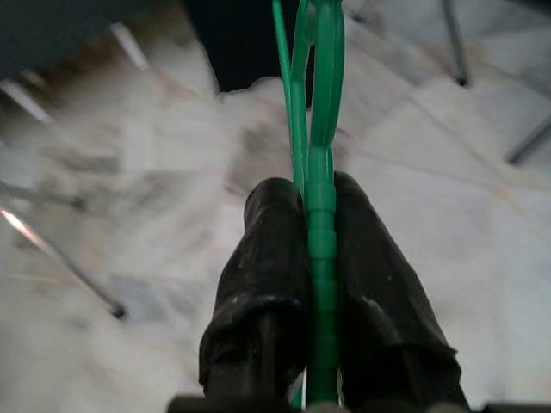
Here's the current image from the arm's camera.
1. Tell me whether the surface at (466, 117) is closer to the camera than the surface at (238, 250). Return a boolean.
false
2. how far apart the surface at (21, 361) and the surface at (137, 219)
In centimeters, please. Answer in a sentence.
As the crow flies, the surface at (21, 361) to the surface at (137, 219) is 41.3 centimeters.
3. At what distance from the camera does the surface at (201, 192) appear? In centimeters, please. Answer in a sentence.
From the viewpoint of this photo, the surface at (201, 192) is 92.8 centimeters away.
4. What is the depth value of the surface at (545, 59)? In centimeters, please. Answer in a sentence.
The picture puts the surface at (545, 59) at a depth of 91.1 centimeters.
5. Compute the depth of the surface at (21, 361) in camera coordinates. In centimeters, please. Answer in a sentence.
The range from the camera to the surface at (21, 361) is 81.8 centimeters.
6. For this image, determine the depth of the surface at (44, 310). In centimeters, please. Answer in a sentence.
The picture puts the surface at (44, 310) at a depth of 86.0 centimeters.
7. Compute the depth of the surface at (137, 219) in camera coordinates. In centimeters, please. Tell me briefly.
The camera depth at the surface at (137, 219) is 92.9 centimeters.
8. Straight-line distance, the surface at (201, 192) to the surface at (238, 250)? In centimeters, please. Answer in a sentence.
The Euclidean distance from the surface at (201, 192) to the surface at (238, 250) measures 88.4 centimeters.
